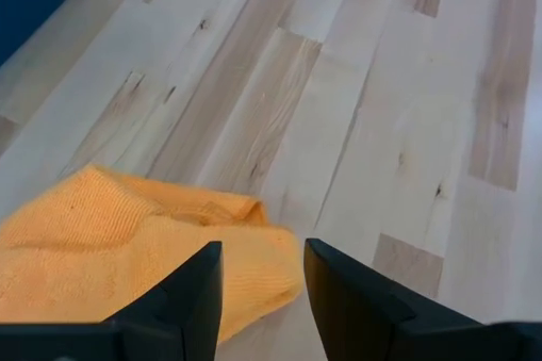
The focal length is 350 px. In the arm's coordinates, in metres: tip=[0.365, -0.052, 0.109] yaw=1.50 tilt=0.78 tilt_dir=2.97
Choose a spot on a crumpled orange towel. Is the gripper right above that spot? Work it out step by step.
Crumpled orange towel: pixel (99, 256)
Spot straight below the gripper: (241, 283)
Error right in the image ≈ -0.068 m
Error up in the image ≈ 0.015 m
Image right, in the arm's axes = (cos(yaw), sin(yaw)) = (cos(1.50), sin(1.50)) = (0.071, 0.997)
Image up, in the arm's axes = (-sin(yaw), cos(yaw)) = (-0.997, 0.071)
Move = error right · image right + error up · image up = -0.068 · (0.071, 0.997) + 0.015 · (-0.997, 0.071) = (-0.020, -0.067) m
New position = tip + move = (0.365, -0.052) + (-0.020, -0.067) = (0.345, -0.119) m
Length of the move = √((-0.020)² + (-0.067)²) = 0.070 m
Lined up (within 0.02 m)? 0.070 ≥ 0.02, so no
